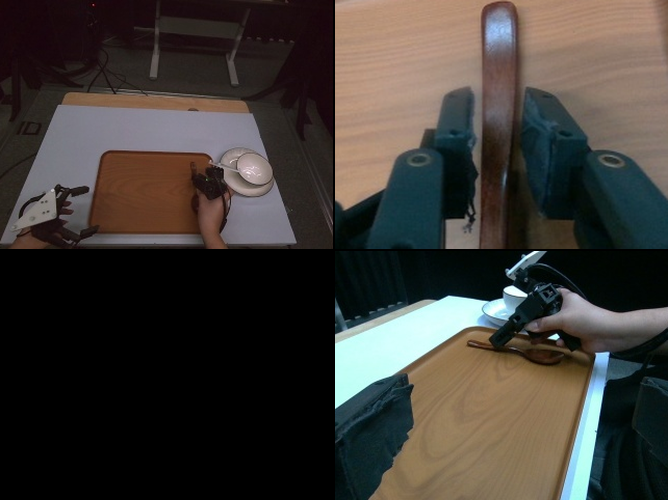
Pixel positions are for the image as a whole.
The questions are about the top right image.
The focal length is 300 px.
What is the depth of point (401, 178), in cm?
6.5
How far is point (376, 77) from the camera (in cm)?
15.0
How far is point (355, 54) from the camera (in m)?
0.162
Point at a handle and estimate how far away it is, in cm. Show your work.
Position in the image: (498, 44)
Opposite edges: (482, 133), (513, 133)
Size in the image = 513 - 482 = 31 px
Actual size: about 1.2 cm
Distance = focal length * actual size / size in the image = 300 * 1.2 / 31 = 11.6 cm
